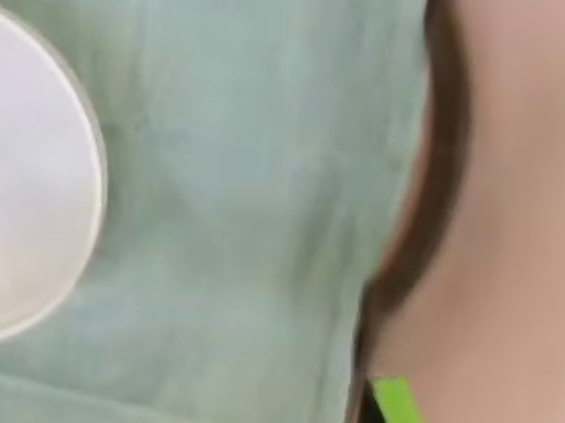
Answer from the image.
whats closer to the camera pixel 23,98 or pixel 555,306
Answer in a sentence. Pixel 23,98 is closest.
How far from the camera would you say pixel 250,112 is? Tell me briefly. About 245 millimeters from the camera.
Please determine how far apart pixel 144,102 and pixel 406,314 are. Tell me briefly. Estimated: 127 millimeters.
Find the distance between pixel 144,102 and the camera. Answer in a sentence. It's roughly 243 millimeters from the lens.
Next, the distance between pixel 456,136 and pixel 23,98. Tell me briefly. Roughly 144 millimeters in a straight line.
